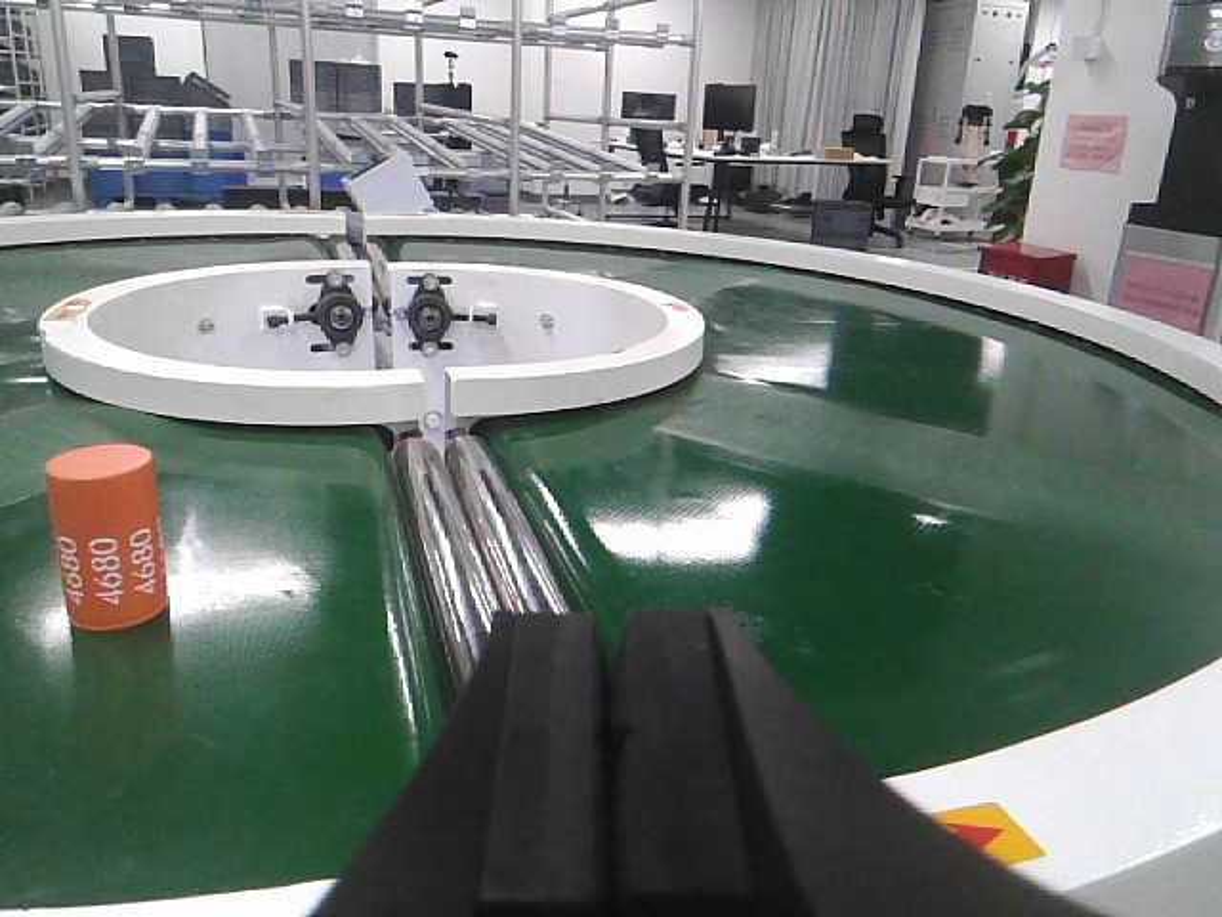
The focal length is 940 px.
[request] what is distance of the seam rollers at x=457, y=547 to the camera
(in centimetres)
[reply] 54.2 cm
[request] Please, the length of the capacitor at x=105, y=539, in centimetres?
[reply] 8.6 cm
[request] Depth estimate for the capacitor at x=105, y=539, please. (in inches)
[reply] 16.9 in
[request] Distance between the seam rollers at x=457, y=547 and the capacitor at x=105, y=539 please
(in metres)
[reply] 0.180 m
